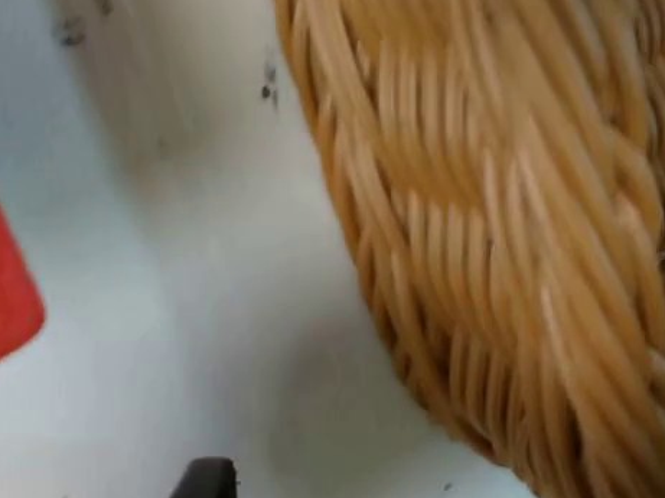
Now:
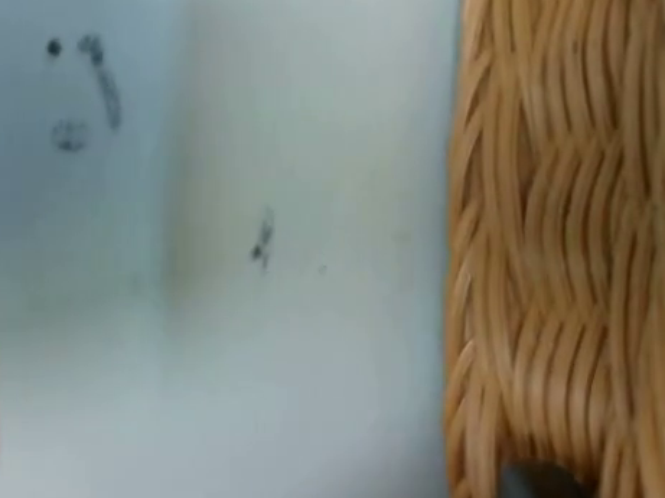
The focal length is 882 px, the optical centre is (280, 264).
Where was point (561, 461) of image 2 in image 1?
moved
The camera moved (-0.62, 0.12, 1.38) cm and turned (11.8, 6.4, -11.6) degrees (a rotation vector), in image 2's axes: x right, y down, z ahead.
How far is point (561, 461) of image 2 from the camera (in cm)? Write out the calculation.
In image 1: it moved, so can't triangulate
Estimated depth ≈ 12.7 cm
